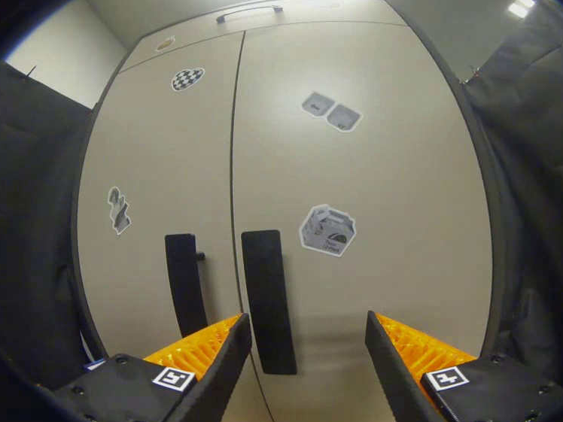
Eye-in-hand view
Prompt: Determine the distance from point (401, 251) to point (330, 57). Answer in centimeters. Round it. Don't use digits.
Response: Thirty-one centimetres

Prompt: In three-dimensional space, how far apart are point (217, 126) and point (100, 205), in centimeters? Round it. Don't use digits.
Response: Twenty-two centimetres

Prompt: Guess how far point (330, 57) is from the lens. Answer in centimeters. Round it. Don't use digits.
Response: Twenty-eight centimetres

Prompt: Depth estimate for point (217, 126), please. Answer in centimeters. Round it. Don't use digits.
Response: Twenty-nine centimetres

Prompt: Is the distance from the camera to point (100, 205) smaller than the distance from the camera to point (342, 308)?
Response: Nope

